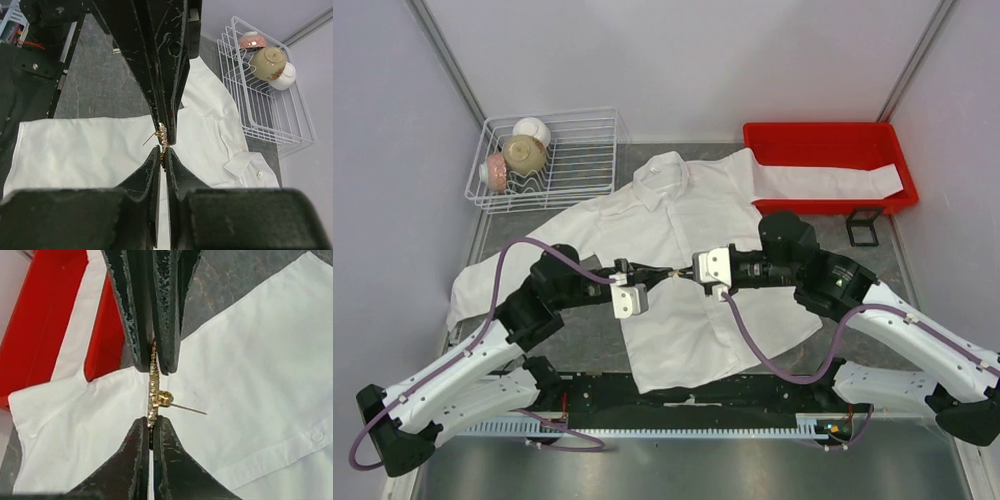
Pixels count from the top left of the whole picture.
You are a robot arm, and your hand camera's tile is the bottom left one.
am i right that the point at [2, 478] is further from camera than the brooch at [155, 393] Yes.
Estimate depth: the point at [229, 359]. 51.4 cm.
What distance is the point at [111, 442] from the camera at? 57.0 cm.
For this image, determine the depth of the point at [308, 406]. 41.6 cm.
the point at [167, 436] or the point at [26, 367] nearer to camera The point at [167, 436].
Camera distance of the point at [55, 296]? 89.7 cm.
